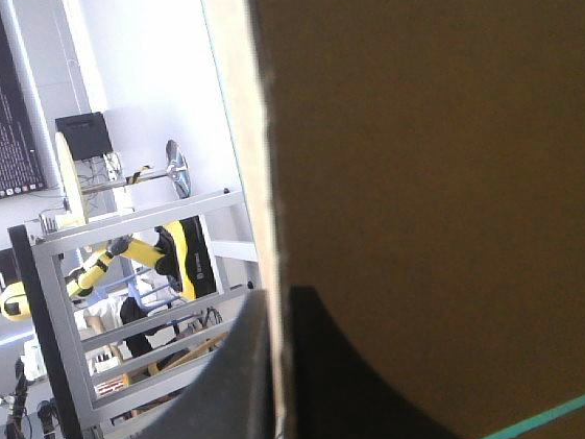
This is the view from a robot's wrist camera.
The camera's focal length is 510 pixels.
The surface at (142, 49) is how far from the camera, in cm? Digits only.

336.8

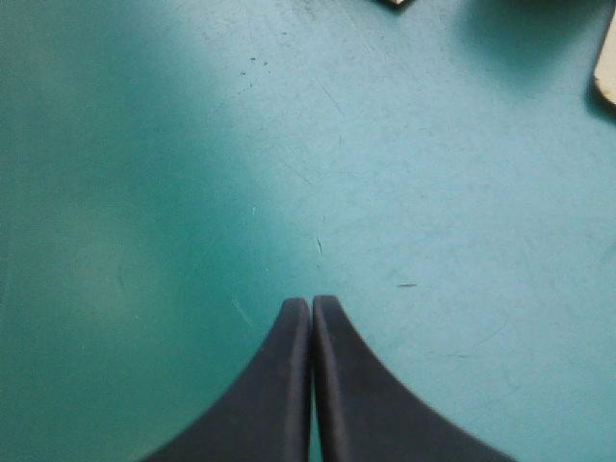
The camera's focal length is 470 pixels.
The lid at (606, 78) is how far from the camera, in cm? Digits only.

28.2

